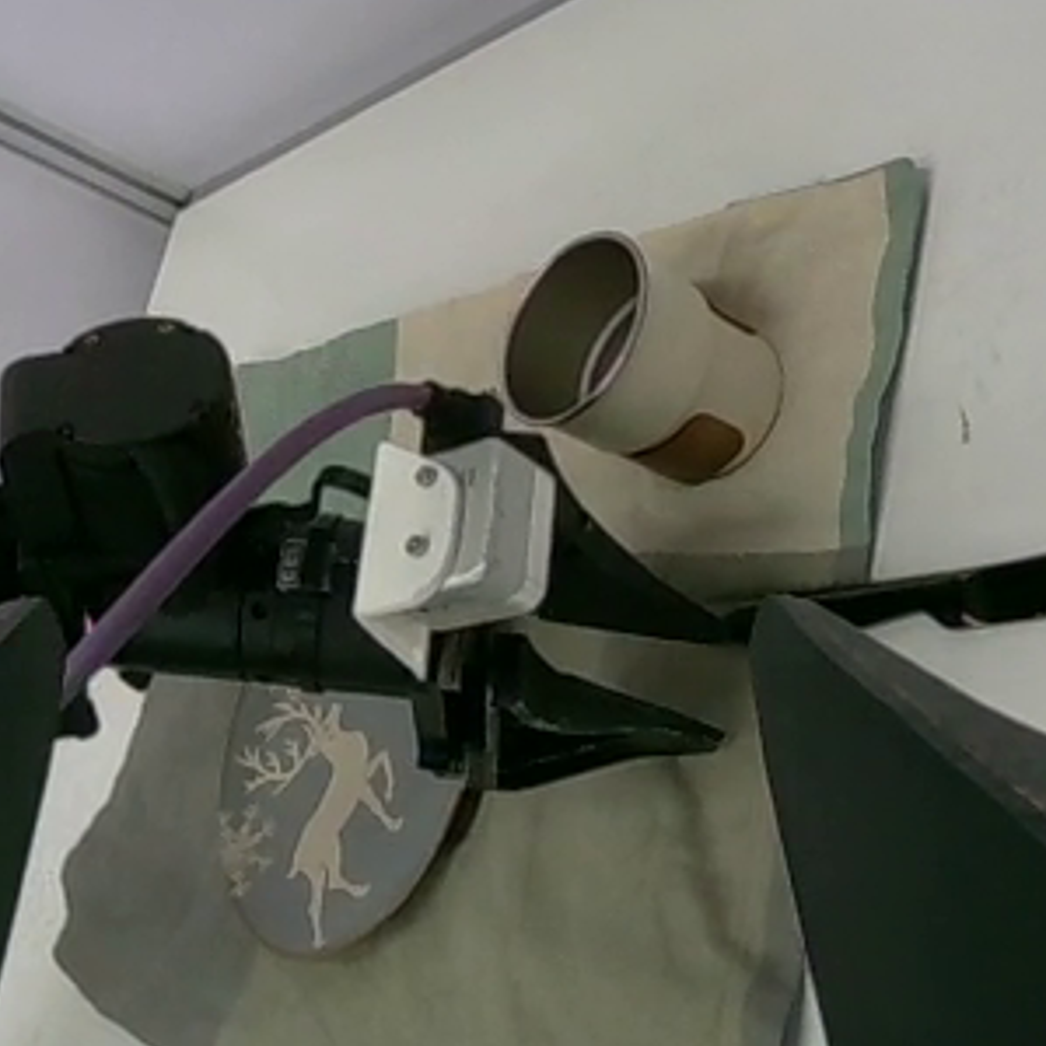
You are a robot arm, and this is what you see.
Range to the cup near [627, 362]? The cup near [627, 362] sits about 473 mm away.
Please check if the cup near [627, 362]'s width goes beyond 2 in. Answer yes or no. Yes.
